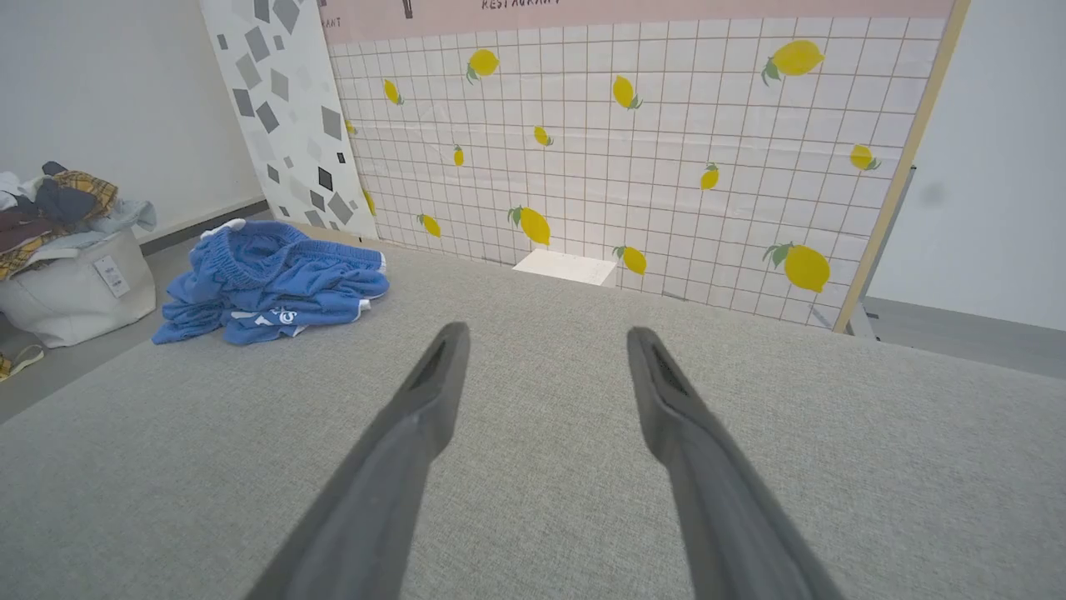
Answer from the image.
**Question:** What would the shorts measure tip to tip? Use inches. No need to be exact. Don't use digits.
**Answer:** Eight inches

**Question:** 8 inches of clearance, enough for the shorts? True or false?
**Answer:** True

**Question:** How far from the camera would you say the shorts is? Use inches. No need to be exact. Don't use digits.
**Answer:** Fourteen inches

